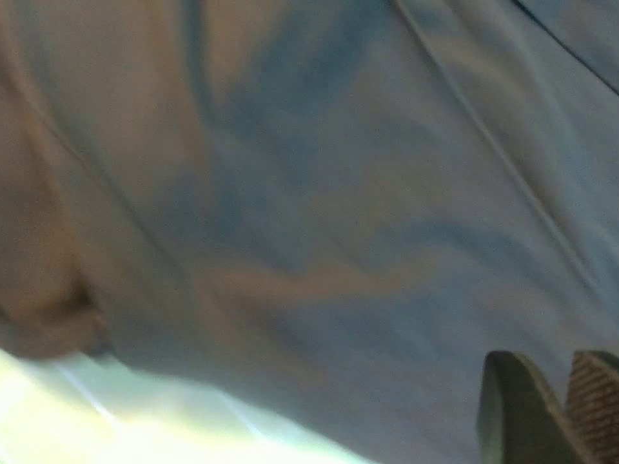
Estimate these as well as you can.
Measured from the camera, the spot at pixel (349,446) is 26.3 cm away.
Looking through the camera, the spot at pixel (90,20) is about 24.7 cm away.
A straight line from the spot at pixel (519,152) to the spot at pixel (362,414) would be 14.0 cm long.
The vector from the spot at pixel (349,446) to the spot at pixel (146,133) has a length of 16.4 cm.
